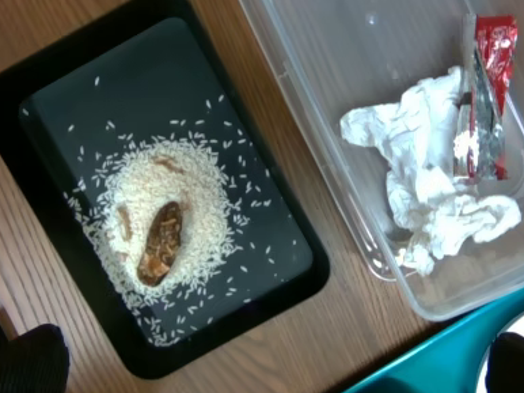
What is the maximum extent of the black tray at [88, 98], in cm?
It comes to about 28.4 cm.

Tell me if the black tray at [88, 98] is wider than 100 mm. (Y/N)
Y

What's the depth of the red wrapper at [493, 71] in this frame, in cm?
Approximately 33.7 cm.

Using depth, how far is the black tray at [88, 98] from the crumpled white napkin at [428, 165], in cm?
Approximately 28.5 cm.

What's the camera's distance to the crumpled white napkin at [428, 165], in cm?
34.0 cm, roughly.

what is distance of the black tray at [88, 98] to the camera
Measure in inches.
Roughly 14.7 in from the viewpoint.

